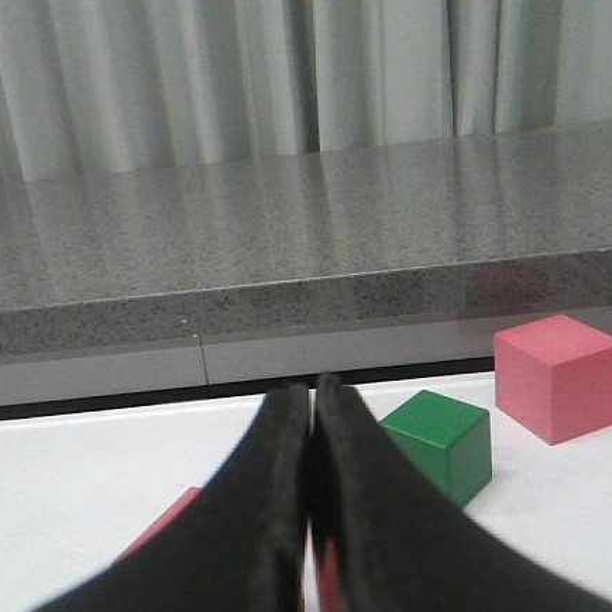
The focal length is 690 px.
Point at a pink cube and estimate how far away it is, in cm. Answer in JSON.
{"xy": [560, 367], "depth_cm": 44.6}
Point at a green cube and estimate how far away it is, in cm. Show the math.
Pixel: (442, 430)
Edges: (411, 398), (491, 477)
Size in the image = √((491 − 411)² + (477 − 398)²) = 112 px
Real size ≈ 6.8 cm
Depth = focal length × real size ÷ size in the image = 690 × 6.8 ÷ 112 = 41.9 cm
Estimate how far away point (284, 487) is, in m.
0.085
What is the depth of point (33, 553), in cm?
42.0
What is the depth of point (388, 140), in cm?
115.1
